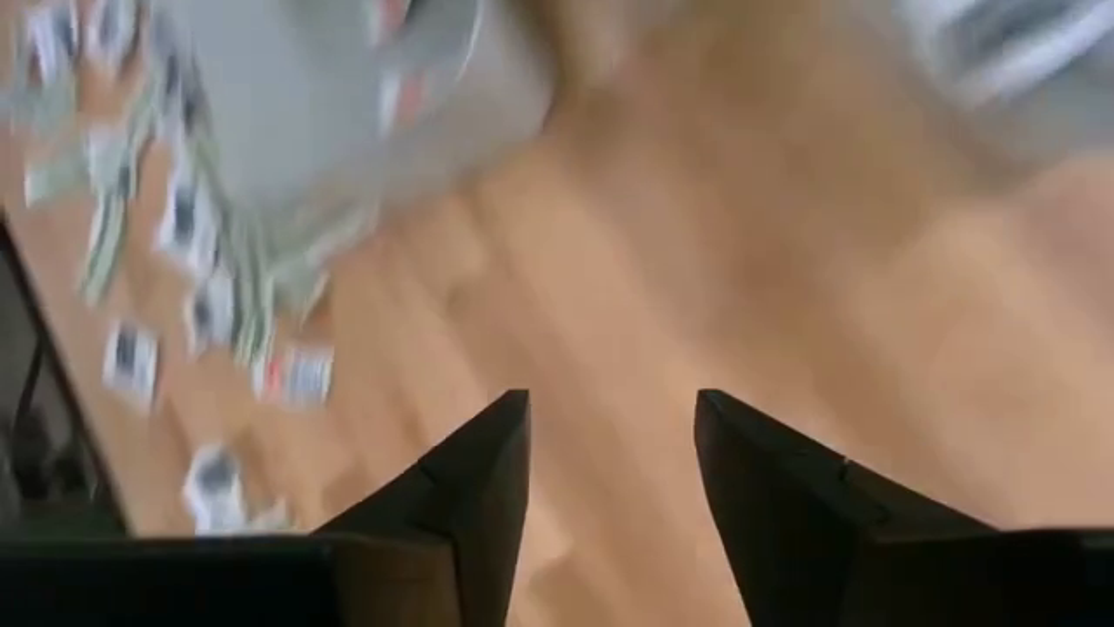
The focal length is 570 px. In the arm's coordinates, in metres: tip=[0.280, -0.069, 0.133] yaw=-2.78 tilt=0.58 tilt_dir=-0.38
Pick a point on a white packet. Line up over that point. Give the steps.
White packet: pixel (133, 345)
Where the gripper would land: (741, 363)
Offset right in the image ~ -0.418 m
Offset up in the image ~ -0.001 m
Image right, in the arm's axes = (cos(yaw), sin(yaw)) = (cos(-2.78), sin(-2.78)) = (-0.935, -0.354)
Image up, in the arm's axes = (-sin(yaw), cos(yaw)) = (0.354, -0.935)
Move = offset right * image right + offset up * image up = -0.418 * (-0.935, -0.354) + (-0.001) * (0.354, -0.935) = (0.390, 0.149) m
Target = tip + move = (0.280, -0.069) + (0.390, 0.149) = (0.670, 0.080) m
Length of the move = sqrt(0.390**2 + 0.149**2) = 0.417 m
Lined up before moving (within 0.02 m)? 0.417 >= 0.02, so no
